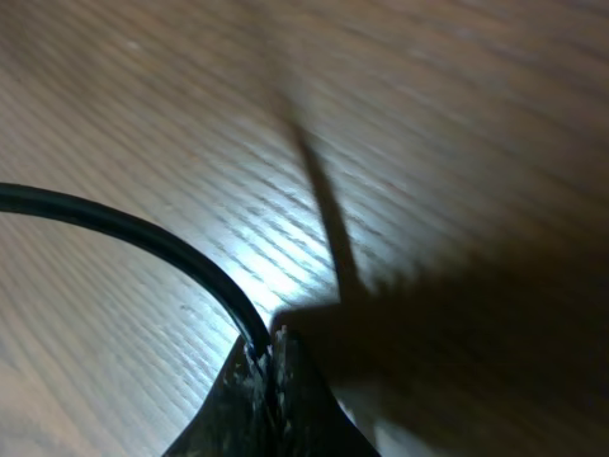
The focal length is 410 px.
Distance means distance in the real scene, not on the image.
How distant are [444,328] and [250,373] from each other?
1.54 inches

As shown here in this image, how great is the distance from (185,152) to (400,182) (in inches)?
2.05

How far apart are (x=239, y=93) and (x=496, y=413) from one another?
0.277ft

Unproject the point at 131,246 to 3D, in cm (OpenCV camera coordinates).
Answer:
(-4.9, 0.5, 11.2)

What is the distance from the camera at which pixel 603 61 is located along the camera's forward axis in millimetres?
69

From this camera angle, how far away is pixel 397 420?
0.297 feet

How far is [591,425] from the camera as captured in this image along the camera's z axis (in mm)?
77

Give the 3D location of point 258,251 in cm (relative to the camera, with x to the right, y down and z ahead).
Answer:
(-1.1, 0.6, 9.7)

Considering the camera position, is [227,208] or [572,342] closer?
[572,342]

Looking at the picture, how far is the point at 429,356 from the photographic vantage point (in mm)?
86

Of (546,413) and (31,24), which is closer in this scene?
(546,413)

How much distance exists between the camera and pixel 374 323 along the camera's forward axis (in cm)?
8.9

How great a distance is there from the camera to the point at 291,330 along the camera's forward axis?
0.316 ft

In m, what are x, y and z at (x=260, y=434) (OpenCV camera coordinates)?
(-0.008, 0.035, 0.069)

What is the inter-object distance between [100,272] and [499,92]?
0.11 m

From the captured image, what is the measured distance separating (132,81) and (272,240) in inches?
2.21

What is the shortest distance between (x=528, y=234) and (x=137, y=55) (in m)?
0.10

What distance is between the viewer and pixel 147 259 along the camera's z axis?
111 mm

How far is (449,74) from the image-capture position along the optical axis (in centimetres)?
7.6

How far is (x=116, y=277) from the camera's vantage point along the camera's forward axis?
11.6 centimetres

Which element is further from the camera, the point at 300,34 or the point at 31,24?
the point at 31,24
